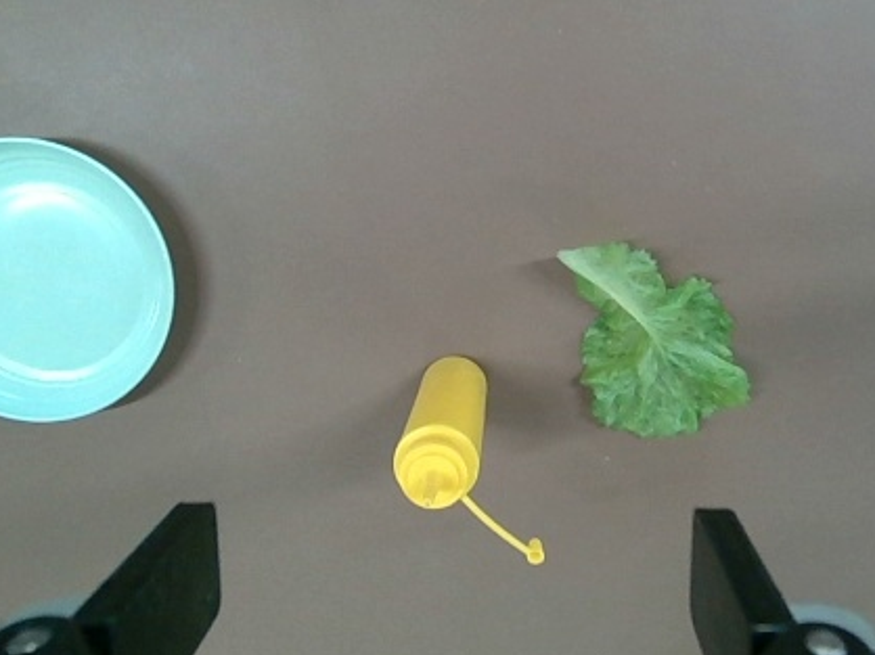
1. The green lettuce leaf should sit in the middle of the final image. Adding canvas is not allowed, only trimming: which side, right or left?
left
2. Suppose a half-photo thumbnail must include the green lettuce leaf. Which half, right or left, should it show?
right
